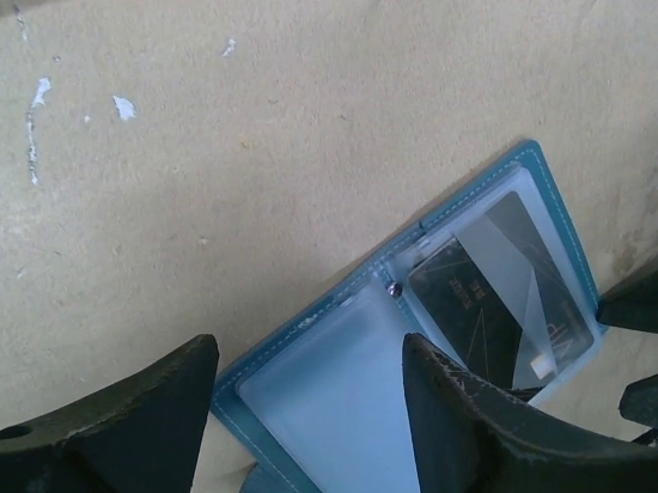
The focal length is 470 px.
* **sideways move to the card holder at (488, 277) (cm; use signs: + is right):** +7.0
* **fingertip plane to the card holder at (488, 277) (cm):** 3.9
